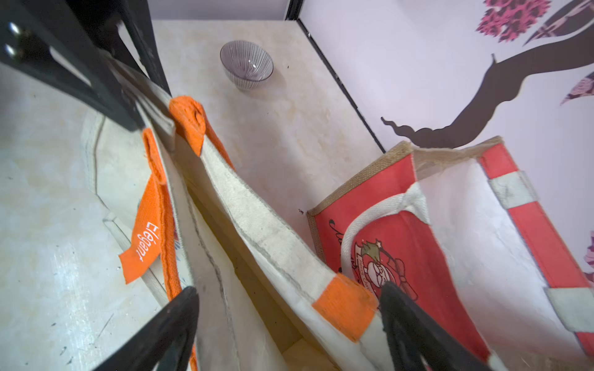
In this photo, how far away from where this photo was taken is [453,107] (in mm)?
444

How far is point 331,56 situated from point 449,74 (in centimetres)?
32.9

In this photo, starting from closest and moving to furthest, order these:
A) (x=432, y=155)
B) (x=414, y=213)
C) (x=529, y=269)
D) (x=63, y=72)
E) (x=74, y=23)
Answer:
1. (x=74, y=23)
2. (x=63, y=72)
3. (x=414, y=213)
4. (x=432, y=155)
5. (x=529, y=269)

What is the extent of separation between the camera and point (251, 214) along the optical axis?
0.452 ft

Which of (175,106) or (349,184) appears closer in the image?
(175,106)

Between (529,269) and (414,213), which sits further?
(529,269)

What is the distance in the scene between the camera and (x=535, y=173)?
0.38m

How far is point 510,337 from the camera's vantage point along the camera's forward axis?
0.27m

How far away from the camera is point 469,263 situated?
11.98 inches

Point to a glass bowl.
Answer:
(247, 66)

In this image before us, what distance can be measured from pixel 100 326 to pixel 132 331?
0.04 meters

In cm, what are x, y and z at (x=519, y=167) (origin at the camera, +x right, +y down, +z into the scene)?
(43.5, -1.9, 39.2)

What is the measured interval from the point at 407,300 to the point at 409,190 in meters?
0.14

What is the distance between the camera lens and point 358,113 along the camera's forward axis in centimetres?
60.8

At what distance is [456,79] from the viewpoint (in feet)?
1.40

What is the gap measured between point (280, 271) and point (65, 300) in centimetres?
32.0

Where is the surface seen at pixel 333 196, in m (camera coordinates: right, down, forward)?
(0.070, 0.028, 0.335)

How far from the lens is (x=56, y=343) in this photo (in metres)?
0.25
